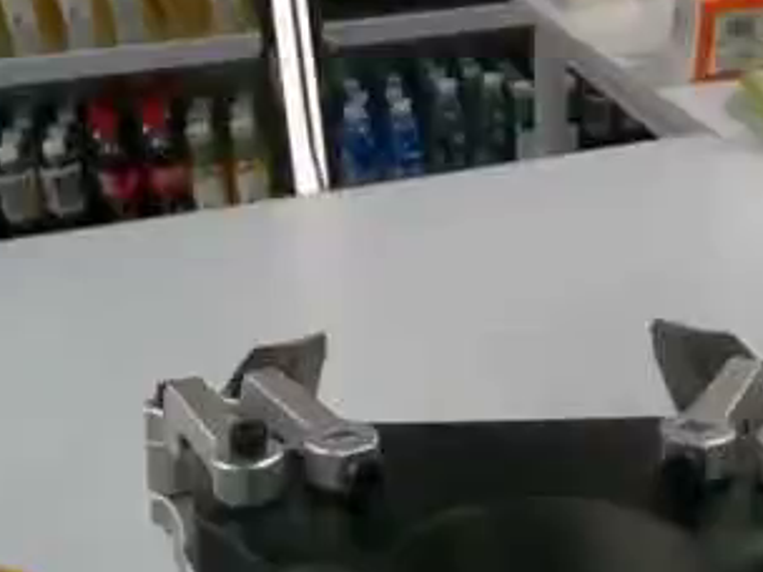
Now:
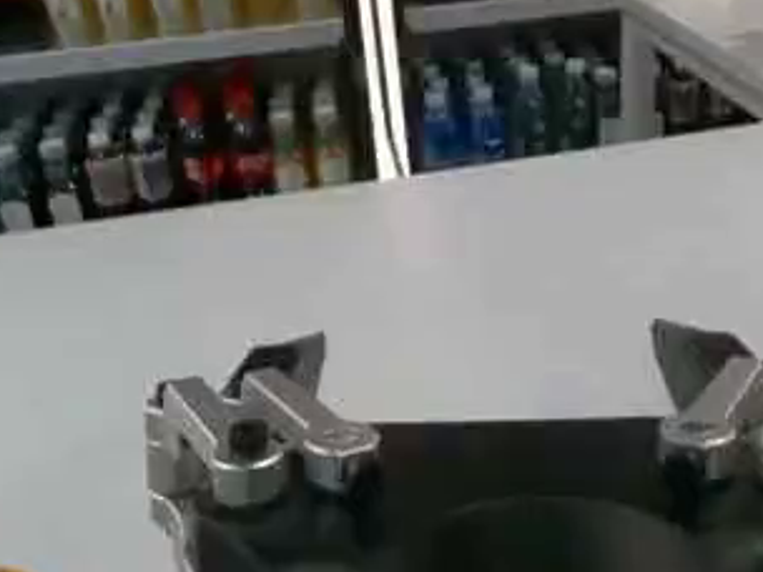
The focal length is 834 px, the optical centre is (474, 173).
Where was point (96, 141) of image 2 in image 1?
[6, 156]
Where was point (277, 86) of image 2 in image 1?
[194, 100]
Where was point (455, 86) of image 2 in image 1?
[374, 100]
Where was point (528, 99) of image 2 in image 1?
[446, 113]
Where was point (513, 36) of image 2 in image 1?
[430, 51]
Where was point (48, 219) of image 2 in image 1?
out of view
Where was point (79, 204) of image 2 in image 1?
out of view
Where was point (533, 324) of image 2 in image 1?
[416, 341]
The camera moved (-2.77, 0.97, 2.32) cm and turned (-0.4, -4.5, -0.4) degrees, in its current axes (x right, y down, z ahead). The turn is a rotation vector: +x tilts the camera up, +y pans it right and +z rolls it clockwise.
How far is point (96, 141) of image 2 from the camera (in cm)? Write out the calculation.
Same point in image 1: (6, 156)
Lens distortion: small
With the camera's turn undone = (6, 156) rotated by (0.4, 4.5, 0.4) degrees = (89, 148)
Shift in x = 89 - 96 = -7 px, too small to triangulate
Depth by eye ≈ 129.4 cm
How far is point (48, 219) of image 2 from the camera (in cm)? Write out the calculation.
Same point in image 1: out of view, so can't triangulate
Depth by eye ≈ 133.3 cm
